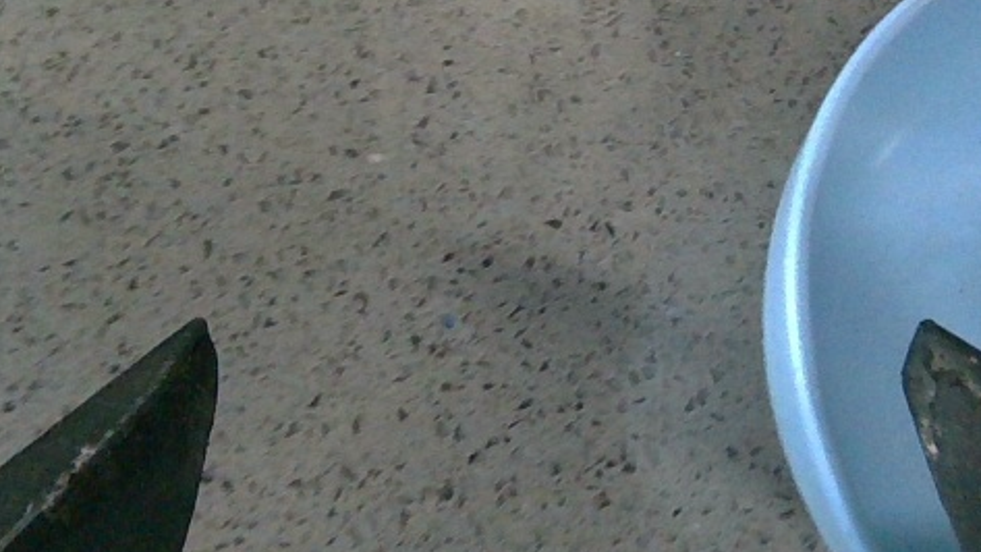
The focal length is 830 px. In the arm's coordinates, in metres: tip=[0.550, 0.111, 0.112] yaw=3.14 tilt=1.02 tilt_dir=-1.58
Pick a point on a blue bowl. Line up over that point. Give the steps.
Blue bowl: at (963, 194)
Where the gripper would land: (514, 444)
Gap right in the picture ≈ 0.091 m
Gap up in the picture ≈ 0.047 m
Picture right, in the arm's axes = (cos(yaw), sin(yaw)) = (cos(3.14), sin(3.14)) = (-1.000, 0.002)
Picture up, in the arm's axes = (-sin(yaw), cos(yaw)) = (-0.002, -1.000)
Move = gap right × picture right + gap up × picture up = 0.091 × (-1.000, 0.002) + 0.047 × (-0.002, -1.000) = (-0.091, -0.047) m
New position = tip + move = (0.550, 0.111) + (-0.091, -0.047) = (0.459, 0.064) m
Distance to move = √((-0.091)² + (-0.047)²) = 0.102 m
Lined up before moving (within 0.02 m)? 0.102 ≥ 0.02, so no
